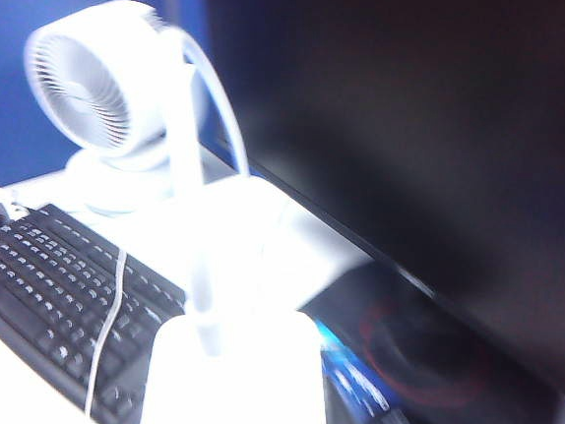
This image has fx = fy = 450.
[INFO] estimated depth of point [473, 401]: 43 centimeters
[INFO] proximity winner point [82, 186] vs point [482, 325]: point [482, 325]
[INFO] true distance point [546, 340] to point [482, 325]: 5 centimeters
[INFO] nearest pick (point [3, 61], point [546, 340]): point [546, 340]
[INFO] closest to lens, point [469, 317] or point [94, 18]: point [469, 317]
